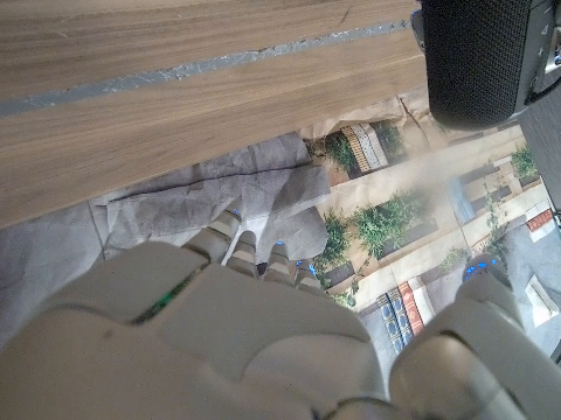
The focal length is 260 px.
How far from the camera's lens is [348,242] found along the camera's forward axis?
56.1cm

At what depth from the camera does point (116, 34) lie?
0.23 meters

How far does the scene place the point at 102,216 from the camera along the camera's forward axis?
18.75 inches

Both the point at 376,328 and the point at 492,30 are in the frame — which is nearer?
the point at 492,30

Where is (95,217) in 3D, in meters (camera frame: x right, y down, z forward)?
(-0.306, 0.013, 0.473)

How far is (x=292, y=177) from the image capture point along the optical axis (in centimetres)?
58.6

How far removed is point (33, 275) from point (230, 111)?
38.3 centimetres

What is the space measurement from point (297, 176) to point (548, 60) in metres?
0.45

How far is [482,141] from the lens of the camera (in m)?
0.76

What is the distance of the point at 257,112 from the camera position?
45.0 centimetres

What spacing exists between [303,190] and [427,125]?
1.407 feet

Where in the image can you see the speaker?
(486,57)

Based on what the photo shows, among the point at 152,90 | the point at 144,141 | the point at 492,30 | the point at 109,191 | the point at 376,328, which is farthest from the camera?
the point at 376,328

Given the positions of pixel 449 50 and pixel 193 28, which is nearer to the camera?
pixel 449 50

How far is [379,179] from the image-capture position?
0.62 meters

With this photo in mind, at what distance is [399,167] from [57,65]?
2.086 feet

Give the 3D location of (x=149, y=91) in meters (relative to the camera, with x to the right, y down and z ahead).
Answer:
(-0.137, -0.116, 0.298)

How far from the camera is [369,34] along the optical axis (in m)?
0.38
